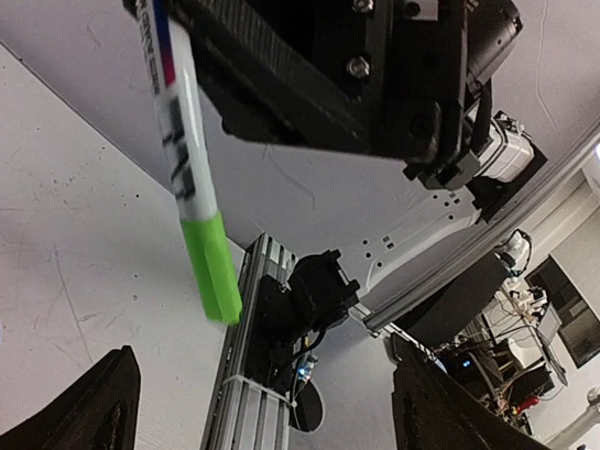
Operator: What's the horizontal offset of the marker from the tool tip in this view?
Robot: Around 2.1 centimeters to the left.
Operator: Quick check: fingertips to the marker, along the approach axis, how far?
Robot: 1.2 centimeters from the fingertips.
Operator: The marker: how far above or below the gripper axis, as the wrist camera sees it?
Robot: Nudge it 8.2 centimeters up.
